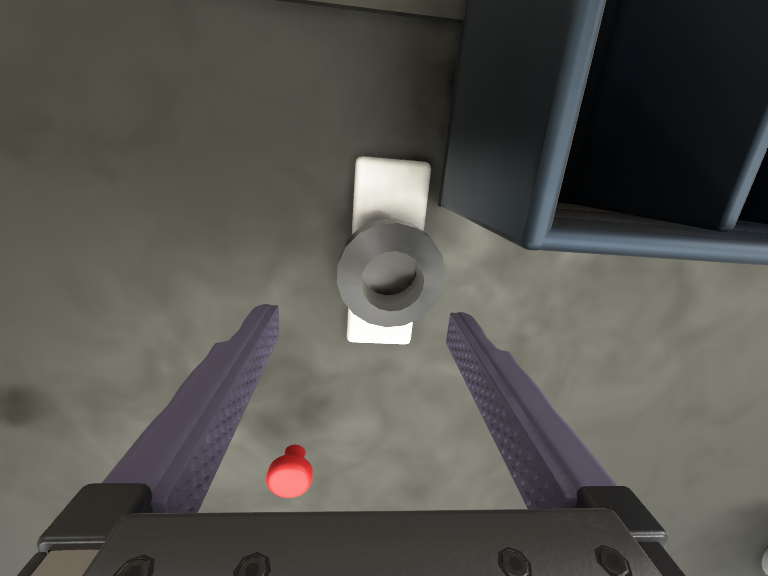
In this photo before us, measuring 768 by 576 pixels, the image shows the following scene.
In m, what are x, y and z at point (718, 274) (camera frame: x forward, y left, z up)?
(0.244, -0.236, 0.010)

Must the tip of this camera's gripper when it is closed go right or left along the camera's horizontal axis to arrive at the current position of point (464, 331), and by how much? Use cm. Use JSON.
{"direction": "right", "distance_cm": 4.4}

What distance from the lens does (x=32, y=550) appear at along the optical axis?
0.290 metres

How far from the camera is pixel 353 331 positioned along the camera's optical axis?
23.2 centimetres

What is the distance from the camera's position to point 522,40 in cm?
11.1

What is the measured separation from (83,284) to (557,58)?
0.273 m

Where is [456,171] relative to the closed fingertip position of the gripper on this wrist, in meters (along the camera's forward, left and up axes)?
(0.011, -0.046, 0.078)

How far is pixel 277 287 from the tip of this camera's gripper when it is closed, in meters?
0.087

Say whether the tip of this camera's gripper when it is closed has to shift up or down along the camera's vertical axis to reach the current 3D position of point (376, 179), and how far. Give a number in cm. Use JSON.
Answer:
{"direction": "up", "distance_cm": 8.0}

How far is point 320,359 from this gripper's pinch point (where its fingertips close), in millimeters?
93

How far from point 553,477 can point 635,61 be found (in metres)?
0.195

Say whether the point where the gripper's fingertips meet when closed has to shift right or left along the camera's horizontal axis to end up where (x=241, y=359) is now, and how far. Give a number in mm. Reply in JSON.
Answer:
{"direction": "left", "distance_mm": 38}

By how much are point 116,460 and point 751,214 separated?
0.447 metres

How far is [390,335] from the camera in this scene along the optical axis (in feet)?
0.770

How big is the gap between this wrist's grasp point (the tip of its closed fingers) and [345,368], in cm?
9.5

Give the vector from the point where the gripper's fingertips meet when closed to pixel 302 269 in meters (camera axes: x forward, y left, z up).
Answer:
(0.056, 0.044, 0.030)

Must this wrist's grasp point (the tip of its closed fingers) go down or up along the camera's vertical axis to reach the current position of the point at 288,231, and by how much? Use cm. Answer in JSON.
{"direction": "up", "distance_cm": 5.3}

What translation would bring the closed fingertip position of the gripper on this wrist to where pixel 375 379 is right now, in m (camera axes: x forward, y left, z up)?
(0.088, -0.003, -0.050)

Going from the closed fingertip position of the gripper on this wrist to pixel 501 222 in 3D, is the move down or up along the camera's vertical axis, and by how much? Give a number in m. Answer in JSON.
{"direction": "up", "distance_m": 0.040}

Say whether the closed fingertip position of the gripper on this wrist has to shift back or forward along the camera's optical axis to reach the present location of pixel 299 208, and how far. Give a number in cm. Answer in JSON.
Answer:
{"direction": "forward", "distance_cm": 4.3}
